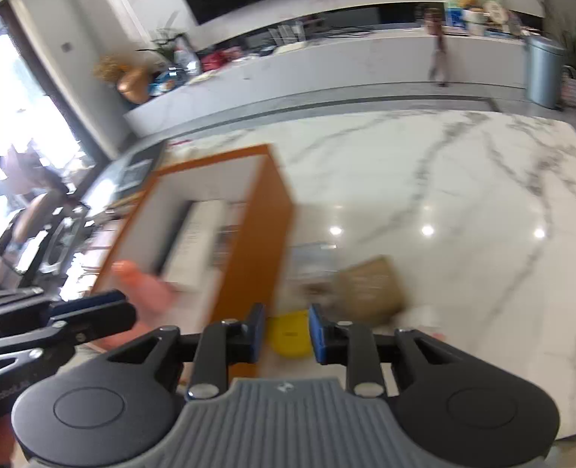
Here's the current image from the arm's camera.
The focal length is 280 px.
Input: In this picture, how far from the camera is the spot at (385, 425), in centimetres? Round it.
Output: Estimated at 4 centimetres.
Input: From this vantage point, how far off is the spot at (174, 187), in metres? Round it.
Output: Somewhere near 0.45 metres.
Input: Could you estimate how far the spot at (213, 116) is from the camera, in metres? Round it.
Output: About 2.05 metres.
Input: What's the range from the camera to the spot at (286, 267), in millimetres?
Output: It's 360 millimetres away.
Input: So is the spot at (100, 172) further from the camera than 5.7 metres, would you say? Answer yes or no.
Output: no
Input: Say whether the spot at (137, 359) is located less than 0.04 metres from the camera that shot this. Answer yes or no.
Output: no
